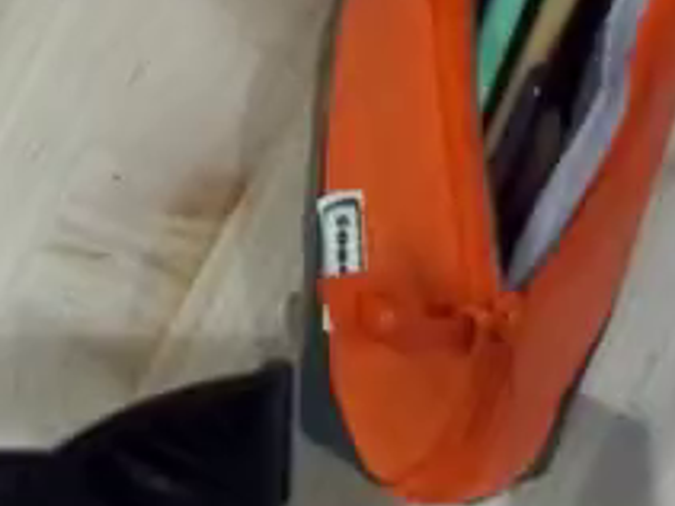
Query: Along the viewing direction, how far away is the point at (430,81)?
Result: 28.1 centimeters
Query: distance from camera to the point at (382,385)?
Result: 31.0 centimeters
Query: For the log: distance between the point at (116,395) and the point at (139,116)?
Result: 8.6 centimeters
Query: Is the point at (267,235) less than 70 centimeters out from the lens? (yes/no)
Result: yes
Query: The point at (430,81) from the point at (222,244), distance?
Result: 10.5 centimeters
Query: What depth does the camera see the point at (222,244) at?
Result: 36.0 centimeters
